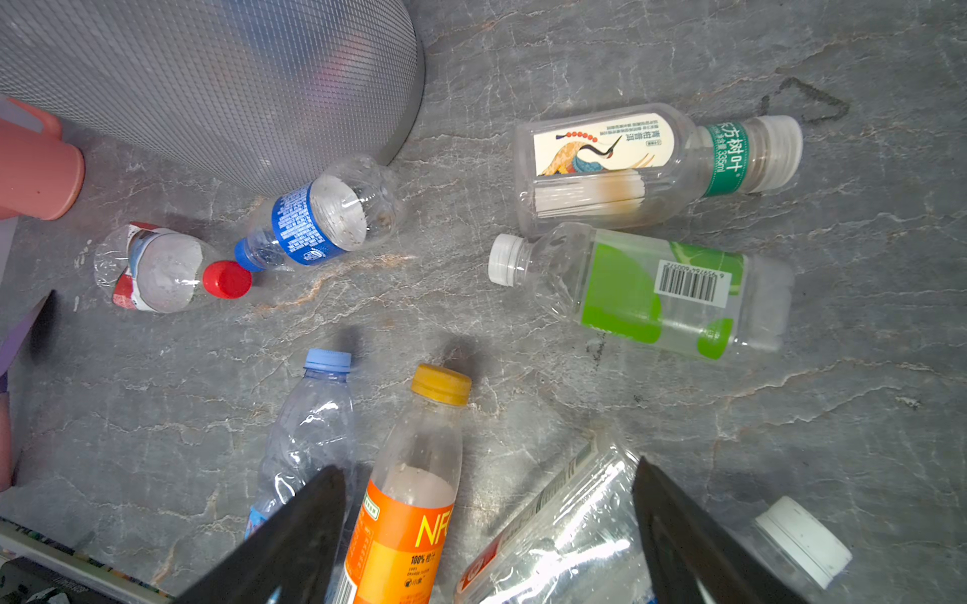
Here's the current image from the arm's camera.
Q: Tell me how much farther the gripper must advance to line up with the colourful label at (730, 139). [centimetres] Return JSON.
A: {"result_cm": 14.6}
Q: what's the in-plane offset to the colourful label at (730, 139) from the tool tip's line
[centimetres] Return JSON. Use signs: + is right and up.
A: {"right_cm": 14.0, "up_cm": 7.3}
